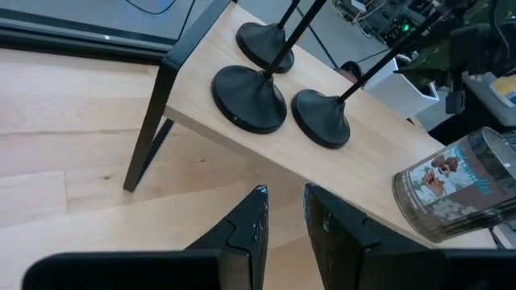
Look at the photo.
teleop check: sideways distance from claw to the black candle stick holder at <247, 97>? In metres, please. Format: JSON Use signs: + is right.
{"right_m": -0.020}
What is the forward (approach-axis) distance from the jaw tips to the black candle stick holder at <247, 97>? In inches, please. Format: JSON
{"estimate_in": 4.2}
